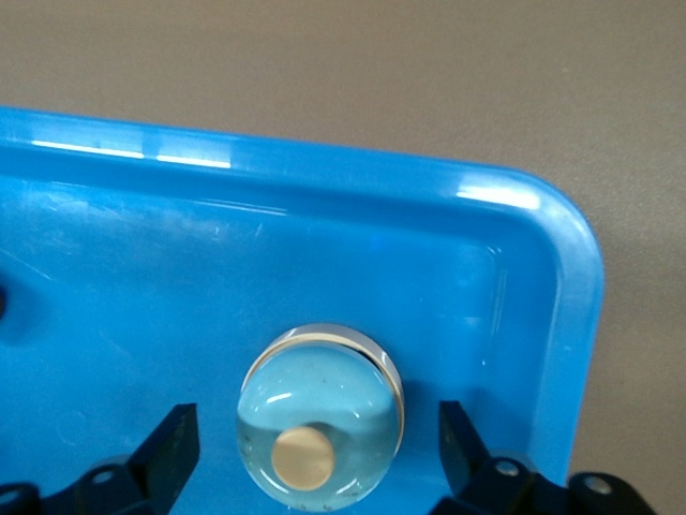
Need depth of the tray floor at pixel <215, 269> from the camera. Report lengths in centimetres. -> ~17.2 cm
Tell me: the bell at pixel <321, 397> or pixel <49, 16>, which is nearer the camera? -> the bell at pixel <321, 397>
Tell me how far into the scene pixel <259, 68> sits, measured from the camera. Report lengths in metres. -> ~0.166 m
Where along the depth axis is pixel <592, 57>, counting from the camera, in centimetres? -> ~15.0 cm
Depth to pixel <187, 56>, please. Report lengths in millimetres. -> ~169 mm
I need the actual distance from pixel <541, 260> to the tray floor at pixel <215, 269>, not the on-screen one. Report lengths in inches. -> ~4.9 in
